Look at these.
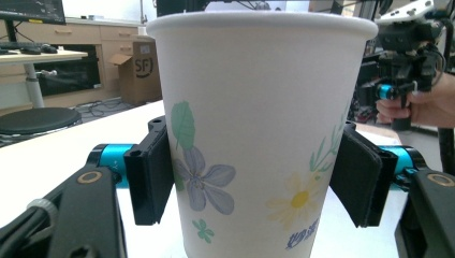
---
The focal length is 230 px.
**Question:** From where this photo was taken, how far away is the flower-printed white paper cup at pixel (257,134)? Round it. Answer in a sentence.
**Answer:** Relative to the camera, the flower-printed white paper cup at pixel (257,134) sits at a depth of 6 centimeters.

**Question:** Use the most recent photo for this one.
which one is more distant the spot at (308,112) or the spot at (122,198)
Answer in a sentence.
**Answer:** Of the spot at (308,112) and the spot at (122,198), the more remote from the camera is the spot at (122,198).

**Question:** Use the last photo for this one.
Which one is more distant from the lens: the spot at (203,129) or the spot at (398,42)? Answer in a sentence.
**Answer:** Of the spot at (203,129) and the spot at (398,42), the one with the larger depth is the spot at (398,42).

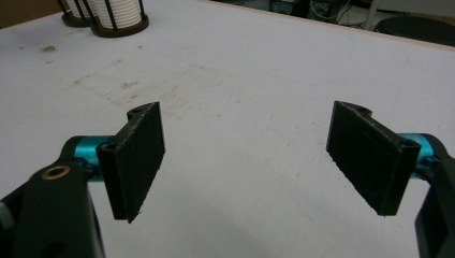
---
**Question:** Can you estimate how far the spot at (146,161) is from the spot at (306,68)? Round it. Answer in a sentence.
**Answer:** The 3D distance between the spot at (306,68) and the spot at (146,161) comes to 28 centimeters.

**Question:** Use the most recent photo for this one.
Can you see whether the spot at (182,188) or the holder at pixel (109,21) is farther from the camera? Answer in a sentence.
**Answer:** Of the spot at (182,188) and the holder at pixel (109,21), the one with the larger depth is the holder at pixel (109,21).

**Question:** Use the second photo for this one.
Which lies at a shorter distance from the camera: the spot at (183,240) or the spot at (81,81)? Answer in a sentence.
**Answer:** Of the spot at (183,240) and the spot at (81,81), nearest the camera position is the spot at (183,240).

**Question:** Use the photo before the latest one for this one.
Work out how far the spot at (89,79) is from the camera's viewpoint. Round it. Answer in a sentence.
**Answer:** The depth at the spot at (89,79) is 248 centimeters.

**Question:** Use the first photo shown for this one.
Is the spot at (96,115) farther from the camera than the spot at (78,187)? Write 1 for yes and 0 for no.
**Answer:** 1

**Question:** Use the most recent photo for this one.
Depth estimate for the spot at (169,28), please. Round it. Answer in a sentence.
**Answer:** Relative to the camera, the spot at (169,28) sits at a depth of 44 centimeters.

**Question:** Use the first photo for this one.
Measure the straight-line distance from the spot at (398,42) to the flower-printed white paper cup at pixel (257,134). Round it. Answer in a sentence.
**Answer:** A string stretched from the spot at (398,42) to the flower-printed white paper cup at pixel (257,134) would measure 32 centimeters.

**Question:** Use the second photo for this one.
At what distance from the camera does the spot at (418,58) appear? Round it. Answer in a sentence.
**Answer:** From the lens, the spot at (418,58) is about 33 centimeters away.

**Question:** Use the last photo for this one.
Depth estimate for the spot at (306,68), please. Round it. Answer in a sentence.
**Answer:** Judging by eye, the spot at (306,68) is 32 centimeters from the camera.

